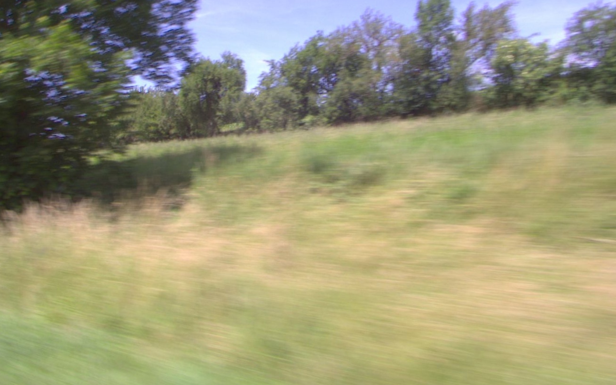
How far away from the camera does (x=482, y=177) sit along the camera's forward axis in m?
7.49

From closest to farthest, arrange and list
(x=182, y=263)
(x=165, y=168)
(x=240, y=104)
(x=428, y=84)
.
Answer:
(x=182, y=263), (x=165, y=168), (x=428, y=84), (x=240, y=104)

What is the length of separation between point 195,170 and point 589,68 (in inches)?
870

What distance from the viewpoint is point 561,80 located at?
24878 millimetres

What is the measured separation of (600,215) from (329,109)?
1067 inches

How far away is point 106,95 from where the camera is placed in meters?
9.31

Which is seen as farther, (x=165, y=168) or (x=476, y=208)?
(x=165, y=168)

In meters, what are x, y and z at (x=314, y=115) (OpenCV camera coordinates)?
(0.47, -5.58, 34.79)

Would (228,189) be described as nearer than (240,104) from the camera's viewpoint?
Yes

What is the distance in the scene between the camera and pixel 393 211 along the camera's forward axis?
8239mm

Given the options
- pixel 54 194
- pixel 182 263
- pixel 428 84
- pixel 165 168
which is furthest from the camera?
pixel 428 84

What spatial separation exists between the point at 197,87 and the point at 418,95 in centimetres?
2009

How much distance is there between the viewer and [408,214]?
25.0 ft

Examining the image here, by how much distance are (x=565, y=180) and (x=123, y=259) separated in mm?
6640

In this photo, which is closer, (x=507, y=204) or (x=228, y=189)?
(x=507, y=204)

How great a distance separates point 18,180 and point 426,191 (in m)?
8.87

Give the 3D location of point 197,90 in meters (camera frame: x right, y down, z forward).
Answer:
(-9.92, -8.81, 40.35)

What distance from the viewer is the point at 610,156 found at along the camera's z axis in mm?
7325

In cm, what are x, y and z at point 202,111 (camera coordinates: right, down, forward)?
(-1017, -751, 4356)

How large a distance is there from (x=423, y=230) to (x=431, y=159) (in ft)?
10.4

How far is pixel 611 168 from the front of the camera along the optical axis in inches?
275

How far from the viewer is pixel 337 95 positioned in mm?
32126

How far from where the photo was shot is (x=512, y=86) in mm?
24726
